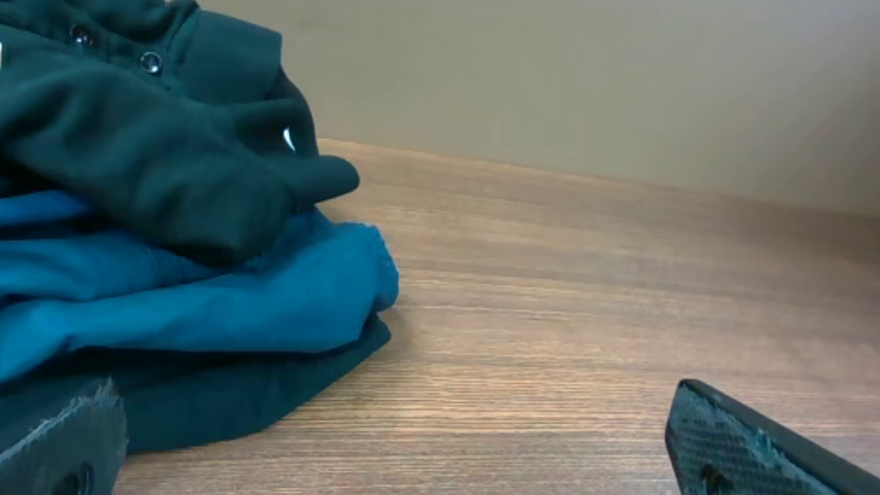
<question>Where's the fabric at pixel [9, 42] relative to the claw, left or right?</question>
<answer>left</answer>
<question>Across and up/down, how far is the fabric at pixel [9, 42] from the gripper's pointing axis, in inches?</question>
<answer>6.4 in to the left and 1.3 in up</answer>
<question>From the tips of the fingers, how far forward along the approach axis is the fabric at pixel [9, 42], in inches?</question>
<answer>6.6 in</answer>
